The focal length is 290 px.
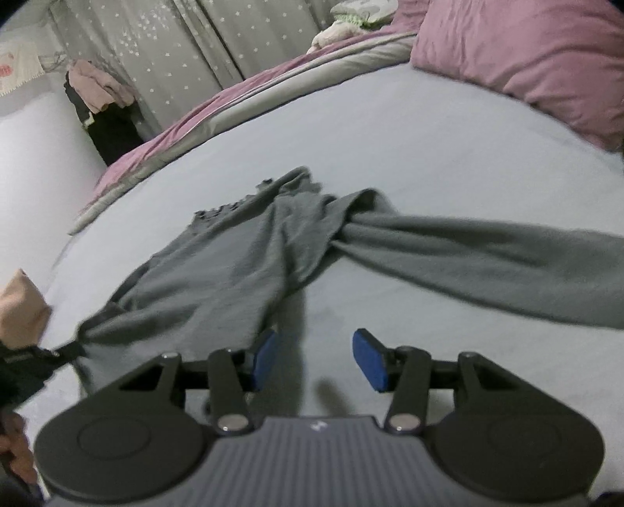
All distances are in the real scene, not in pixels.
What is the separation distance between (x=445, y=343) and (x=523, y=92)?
39.6 centimetres

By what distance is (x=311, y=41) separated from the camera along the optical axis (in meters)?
1.709

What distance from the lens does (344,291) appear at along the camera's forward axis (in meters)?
0.232

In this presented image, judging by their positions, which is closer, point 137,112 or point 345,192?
point 345,192

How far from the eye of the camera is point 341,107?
0.558 metres

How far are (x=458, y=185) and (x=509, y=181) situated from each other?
5.6 cm

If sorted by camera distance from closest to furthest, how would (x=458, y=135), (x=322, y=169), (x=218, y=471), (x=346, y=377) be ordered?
(x=218, y=471) → (x=346, y=377) → (x=458, y=135) → (x=322, y=169)

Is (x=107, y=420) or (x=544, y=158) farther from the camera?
(x=544, y=158)

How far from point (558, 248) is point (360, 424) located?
20.2 cm

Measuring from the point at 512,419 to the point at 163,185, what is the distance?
0.906m

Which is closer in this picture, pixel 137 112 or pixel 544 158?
pixel 544 158

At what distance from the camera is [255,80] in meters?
0.848

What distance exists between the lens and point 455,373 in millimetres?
81

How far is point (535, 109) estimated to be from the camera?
0.284m

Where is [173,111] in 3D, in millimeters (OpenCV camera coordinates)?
(-1218, -1333, 1984)

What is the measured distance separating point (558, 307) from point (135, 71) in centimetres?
285.6

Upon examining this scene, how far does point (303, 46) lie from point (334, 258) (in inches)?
88.24

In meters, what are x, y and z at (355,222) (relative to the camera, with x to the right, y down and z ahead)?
(0.034, -0.041, 0.258)

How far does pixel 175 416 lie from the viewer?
0.053 m

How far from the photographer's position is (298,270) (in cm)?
26.3

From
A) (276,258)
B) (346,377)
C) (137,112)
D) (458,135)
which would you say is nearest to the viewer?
(346,377)

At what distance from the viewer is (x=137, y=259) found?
0.468 meters

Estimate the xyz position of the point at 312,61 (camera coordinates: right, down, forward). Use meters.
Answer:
(-0.013, -0.646, 0.739)
